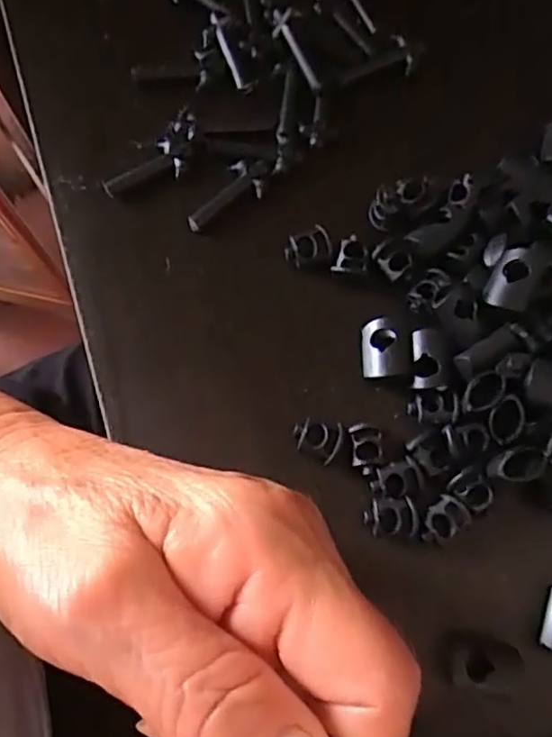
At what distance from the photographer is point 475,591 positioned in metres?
0.19

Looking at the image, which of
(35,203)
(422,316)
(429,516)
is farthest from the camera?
(35,203)

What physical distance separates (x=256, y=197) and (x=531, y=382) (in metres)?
0.11

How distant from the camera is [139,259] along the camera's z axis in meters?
0.23

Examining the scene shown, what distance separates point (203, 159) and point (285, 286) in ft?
0.19

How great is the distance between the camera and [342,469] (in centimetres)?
19.6

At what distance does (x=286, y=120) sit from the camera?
23.5 centimetres

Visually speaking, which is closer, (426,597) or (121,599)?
(121,599)

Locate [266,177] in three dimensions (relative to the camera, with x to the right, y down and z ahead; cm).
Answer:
(-0.3, -6.9, 22.9)

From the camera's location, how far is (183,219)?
0.23 m

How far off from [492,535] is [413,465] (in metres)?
0.03

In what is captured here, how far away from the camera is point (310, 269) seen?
0.22m

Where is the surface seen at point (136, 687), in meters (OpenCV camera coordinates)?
(-0.025, 0.058, 0.109)

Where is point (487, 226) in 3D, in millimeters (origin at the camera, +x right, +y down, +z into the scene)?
(71, -48, 216)

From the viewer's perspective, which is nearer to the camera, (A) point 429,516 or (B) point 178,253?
(A) point 429,516

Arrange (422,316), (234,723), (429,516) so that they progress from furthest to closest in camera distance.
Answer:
(422,316), (429,516), (234,723)

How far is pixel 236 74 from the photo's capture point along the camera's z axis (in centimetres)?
24.4

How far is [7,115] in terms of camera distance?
0.48 metres

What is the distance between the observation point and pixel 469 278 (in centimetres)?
21.0

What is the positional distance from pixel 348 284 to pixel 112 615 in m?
0.14

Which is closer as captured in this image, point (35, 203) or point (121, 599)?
point (121, 599)

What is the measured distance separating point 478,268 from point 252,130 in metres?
0.10
